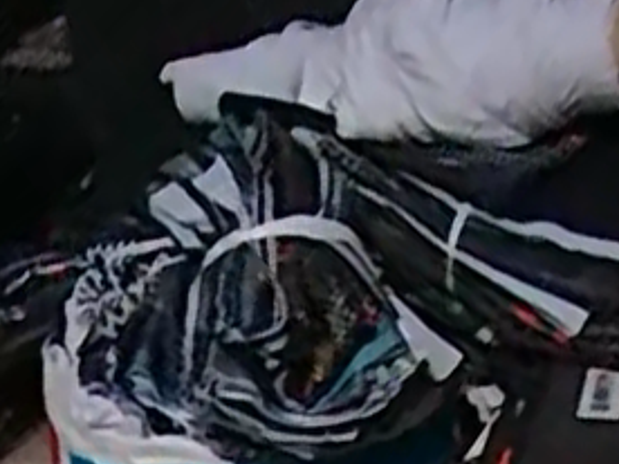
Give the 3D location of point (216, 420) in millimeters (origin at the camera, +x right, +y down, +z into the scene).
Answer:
(-71, 145, 1015)

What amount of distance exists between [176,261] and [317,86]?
0.641 ft

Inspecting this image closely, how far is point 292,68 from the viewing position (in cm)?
118.6

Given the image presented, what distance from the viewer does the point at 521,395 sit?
3.714 ft

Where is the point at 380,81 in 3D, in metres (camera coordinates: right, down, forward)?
(0.058, -0.124, 1.093)

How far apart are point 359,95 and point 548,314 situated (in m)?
0.241

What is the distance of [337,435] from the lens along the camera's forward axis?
1.036m

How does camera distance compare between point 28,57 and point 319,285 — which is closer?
point 319,285

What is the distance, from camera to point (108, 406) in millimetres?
1096

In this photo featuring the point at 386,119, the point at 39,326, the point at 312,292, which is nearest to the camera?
the point at 312,292

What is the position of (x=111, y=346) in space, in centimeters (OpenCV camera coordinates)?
(-16.7, 9.6, 111.8)

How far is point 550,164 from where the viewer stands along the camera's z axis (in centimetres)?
107.3

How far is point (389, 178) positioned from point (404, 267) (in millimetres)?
77

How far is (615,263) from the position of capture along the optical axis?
1044 millimetres

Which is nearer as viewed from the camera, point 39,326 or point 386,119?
point 386,119

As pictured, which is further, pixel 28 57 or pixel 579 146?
pixel 28 57

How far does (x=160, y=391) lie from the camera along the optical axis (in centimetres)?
104.4

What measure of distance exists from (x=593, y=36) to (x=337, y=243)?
0.834 ft

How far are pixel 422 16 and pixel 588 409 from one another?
1.111ft

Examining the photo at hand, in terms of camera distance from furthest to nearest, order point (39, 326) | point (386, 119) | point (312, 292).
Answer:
point (39, 326) → point (386, 119) → point (312, 292)

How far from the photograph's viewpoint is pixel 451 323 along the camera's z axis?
1.129 metres

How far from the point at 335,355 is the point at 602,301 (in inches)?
8.72

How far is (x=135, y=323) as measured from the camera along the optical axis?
111.0 cm
